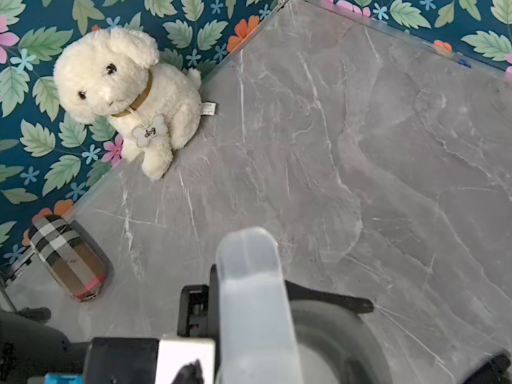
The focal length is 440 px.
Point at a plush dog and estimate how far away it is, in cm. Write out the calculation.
Position in the image: (112, 81)
Endpoints: (70, 44), (190, 137)
Span in pixels = sqrt((190 - 70)^2 + (137 - 44)^2) = 152 px
Real span: about 22.5 cm
Distance = focal length * real span / span in pixels = 440 * 22.5 / 152 = 65.1 cm
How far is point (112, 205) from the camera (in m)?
0.710
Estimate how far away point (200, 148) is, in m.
0.731
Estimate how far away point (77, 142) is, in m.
0.739
